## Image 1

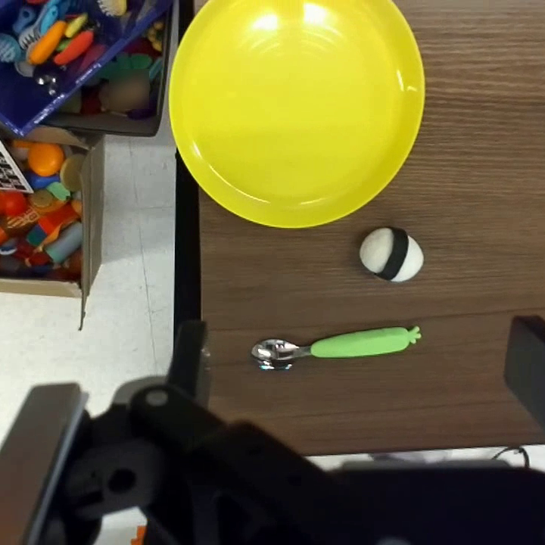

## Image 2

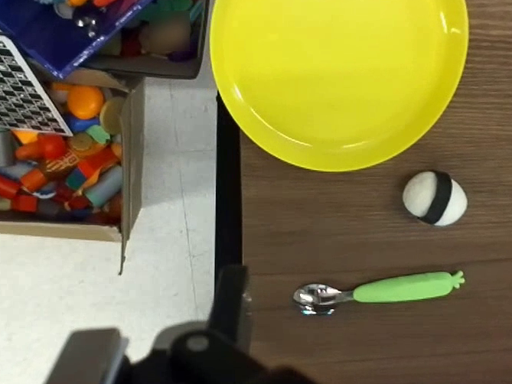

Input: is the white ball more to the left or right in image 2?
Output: right
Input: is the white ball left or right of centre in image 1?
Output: right
